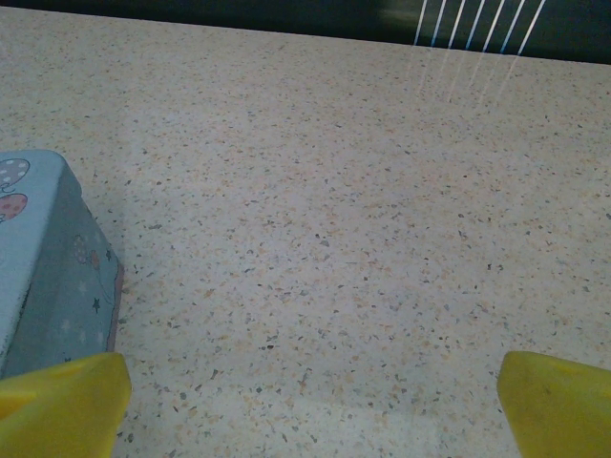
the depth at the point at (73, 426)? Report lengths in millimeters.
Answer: About 75mm.
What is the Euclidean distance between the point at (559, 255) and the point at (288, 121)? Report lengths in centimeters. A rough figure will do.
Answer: Somewhere around 21cm.
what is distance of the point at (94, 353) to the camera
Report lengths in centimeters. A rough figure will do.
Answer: The camera is 15cm from the point at (94, 353).
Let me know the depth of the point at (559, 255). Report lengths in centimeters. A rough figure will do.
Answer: About 22cm.
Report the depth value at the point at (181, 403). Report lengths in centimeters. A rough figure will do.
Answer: It's about 16cm away.
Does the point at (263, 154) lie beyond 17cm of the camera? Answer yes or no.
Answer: Yes
